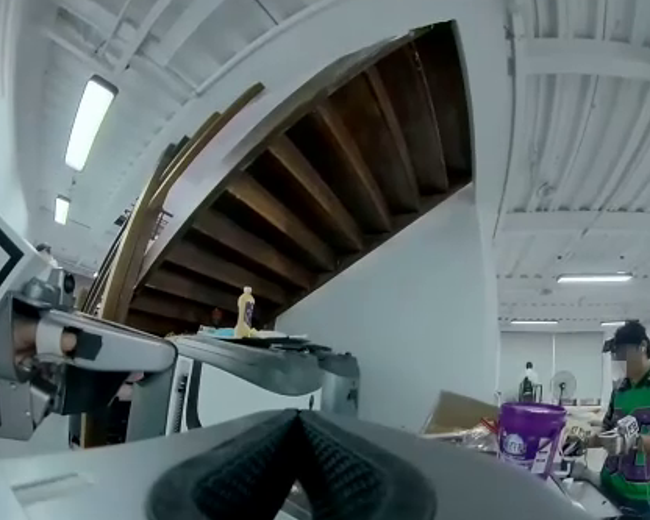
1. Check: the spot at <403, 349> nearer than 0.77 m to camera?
No
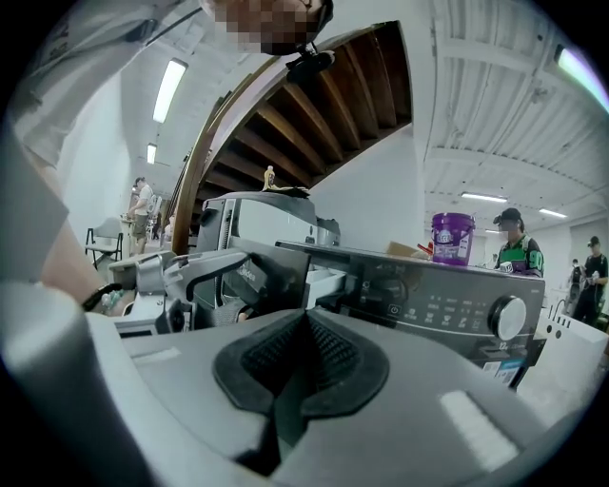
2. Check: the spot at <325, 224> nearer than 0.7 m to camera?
No
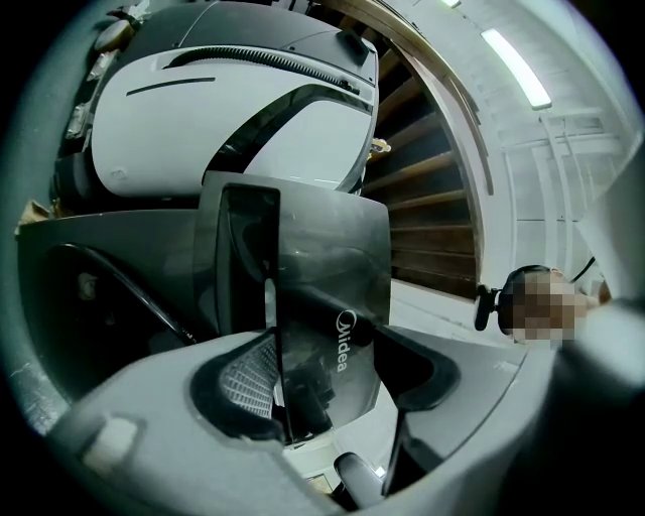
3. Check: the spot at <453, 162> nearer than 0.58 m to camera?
No
